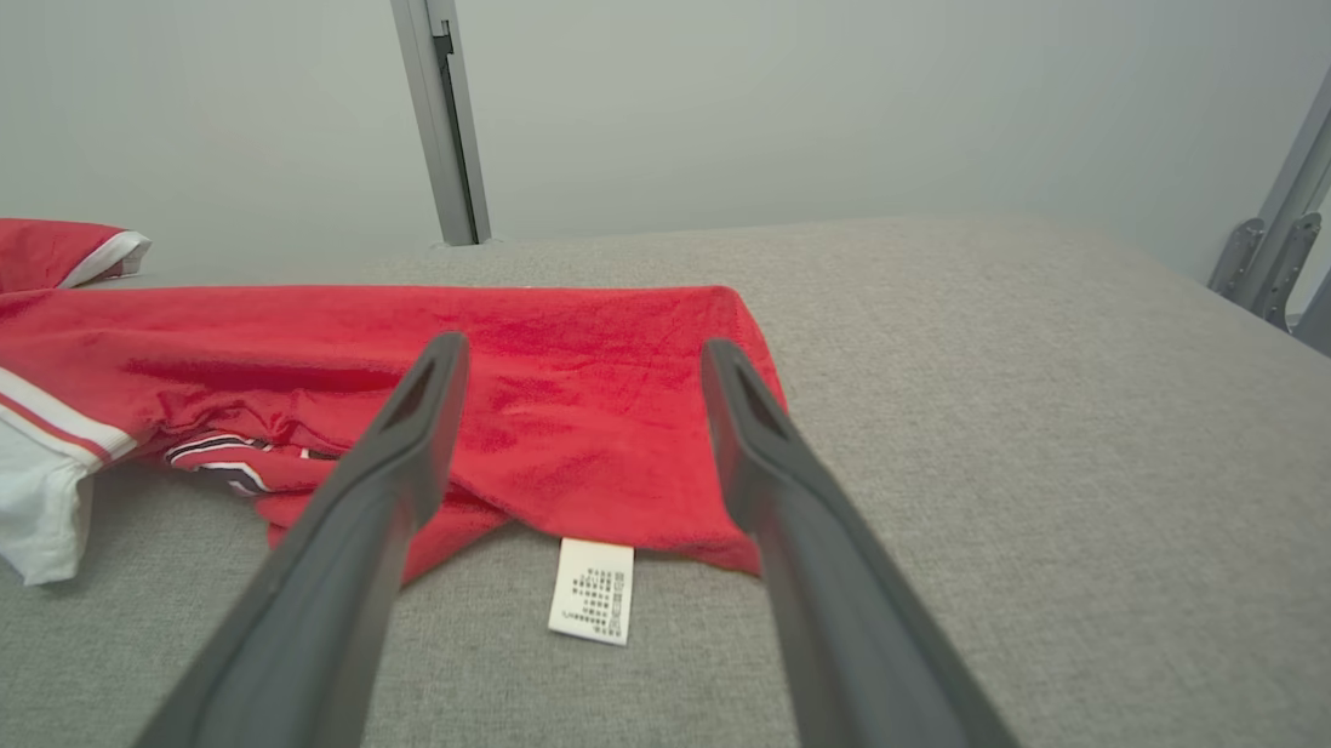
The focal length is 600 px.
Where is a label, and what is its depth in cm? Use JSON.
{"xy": [594, 589], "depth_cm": 19.5}
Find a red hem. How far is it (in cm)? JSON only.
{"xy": [594, 377], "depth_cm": 25.8}
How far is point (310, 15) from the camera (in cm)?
63.9
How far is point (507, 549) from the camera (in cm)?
21.2
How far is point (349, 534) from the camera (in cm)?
6.8
